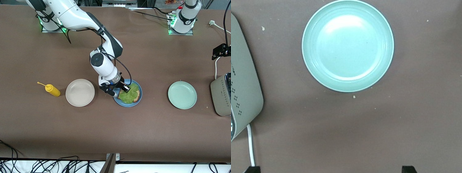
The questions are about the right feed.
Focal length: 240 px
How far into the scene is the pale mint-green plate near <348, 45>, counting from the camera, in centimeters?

52.9cm

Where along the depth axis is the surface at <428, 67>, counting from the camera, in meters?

0.552m

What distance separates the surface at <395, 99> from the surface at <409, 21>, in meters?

0.182m

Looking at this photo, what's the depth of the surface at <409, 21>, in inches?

20.8in

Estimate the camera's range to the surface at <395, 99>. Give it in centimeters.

56.4cm

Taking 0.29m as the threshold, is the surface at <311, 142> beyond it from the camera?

yes

